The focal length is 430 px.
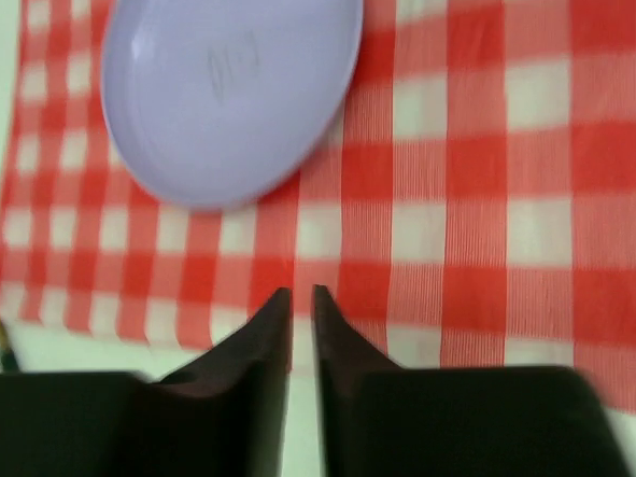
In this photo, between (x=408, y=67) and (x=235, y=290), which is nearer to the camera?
(x=408, y=67)

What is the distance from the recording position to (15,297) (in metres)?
0.355

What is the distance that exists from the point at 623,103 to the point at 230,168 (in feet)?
0.683

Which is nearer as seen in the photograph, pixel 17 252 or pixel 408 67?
pixel 408 67

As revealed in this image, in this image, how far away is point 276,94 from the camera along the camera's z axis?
260 millimetres

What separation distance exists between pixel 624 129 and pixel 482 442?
202mm

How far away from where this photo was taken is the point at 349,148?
237 mm

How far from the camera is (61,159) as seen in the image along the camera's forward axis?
13.71 inches

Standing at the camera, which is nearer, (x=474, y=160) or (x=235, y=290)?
(x=474, y=160)

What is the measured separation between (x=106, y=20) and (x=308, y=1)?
0.185 metres

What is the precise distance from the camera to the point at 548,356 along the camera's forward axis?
184mm

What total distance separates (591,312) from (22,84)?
46.3 cm

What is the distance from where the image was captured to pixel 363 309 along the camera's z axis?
0.740 feet

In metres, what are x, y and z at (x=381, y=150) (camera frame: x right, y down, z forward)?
(0.034, -0.047, 0.229)

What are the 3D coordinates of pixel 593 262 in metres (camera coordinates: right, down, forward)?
(0.117, 0.010, 0.180)

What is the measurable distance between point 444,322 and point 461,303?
0.012 metres

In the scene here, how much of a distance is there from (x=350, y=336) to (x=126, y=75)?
0.286 meters

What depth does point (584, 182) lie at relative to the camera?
0.606ft

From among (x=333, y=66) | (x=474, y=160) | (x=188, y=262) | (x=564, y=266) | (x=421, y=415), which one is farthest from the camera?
(x=188, y=262)

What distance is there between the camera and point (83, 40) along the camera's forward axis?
346mm

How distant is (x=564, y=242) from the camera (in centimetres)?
18.7

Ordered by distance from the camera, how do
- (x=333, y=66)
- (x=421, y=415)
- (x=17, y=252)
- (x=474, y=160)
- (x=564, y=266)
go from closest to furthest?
(x=421, y=415), (x=564, y=266), (x=474, y=160), (x=333, y=66), (x=17, y=252)

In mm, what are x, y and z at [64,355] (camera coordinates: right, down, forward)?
(-209, 97, 346)
